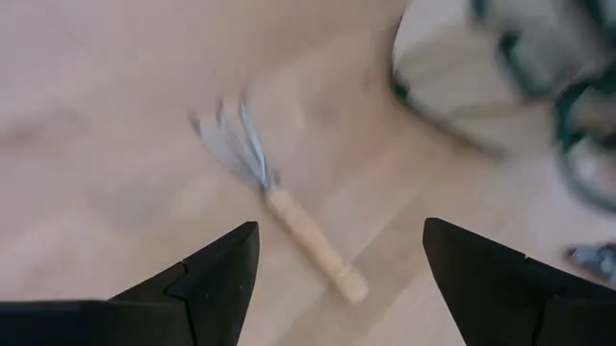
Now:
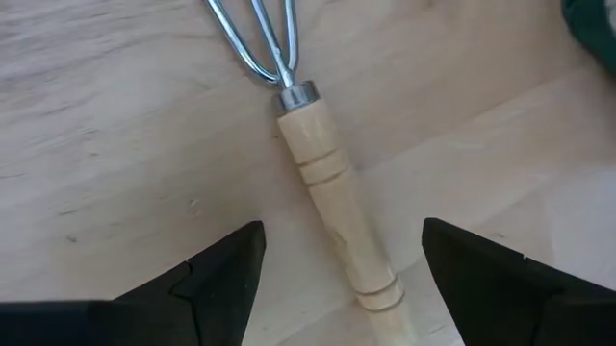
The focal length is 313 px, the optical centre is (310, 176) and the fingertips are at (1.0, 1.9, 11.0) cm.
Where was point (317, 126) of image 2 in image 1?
[285, 197]
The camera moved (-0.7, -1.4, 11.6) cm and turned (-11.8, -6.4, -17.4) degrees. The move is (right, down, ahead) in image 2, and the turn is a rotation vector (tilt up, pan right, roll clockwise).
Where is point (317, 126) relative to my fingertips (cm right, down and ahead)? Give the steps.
Match in image 1: (285, 197)
Lens distortion: too large to triangulate
Depth ≈ 9.0 cm
Right of the camera = (x - centre x) · depth / focal length = (317 - 310) · 9.0 / 313 = 0.2 cm
Down from the camera = (y - centre y) · depth / focal length = (126 - 176) · 9.0 / 313 = -1.4 cm
Offset = (right, down, depth) - fingertips = (0.2, -1.4, 9.0) - (1.0, 1.9, 11.0) = (-0.8, -3.3, -2.0) cm
Would closing now pinch that exact spot? no
